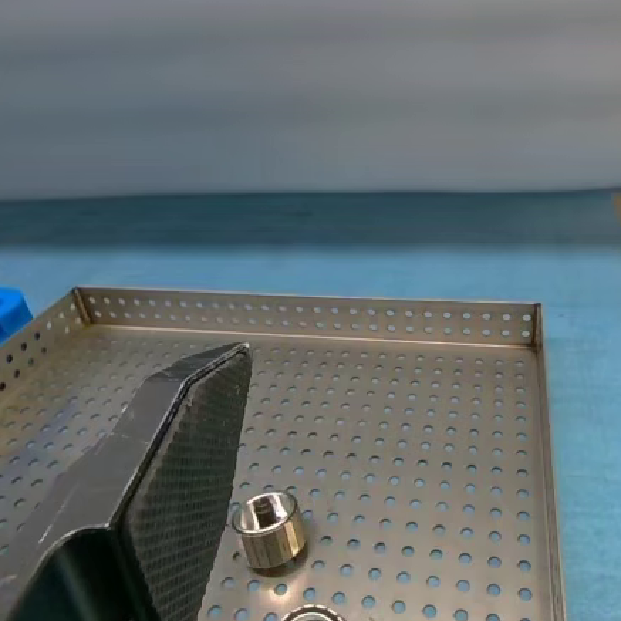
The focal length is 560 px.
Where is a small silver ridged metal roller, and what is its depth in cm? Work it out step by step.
Pixel: (267, 523)
Endpoints: (257, 495), (285, 563)
Apparent span = √((285 − 257)² + (563 − 495)²) = 74 px
Actual span ≈ 3.6 cm
Distance = focal length × actual span / apparent span = 560 × 3.6 / 74 = 27.2 cm
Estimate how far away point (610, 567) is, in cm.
26.6
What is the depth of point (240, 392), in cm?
9.7
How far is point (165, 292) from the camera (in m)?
0.470
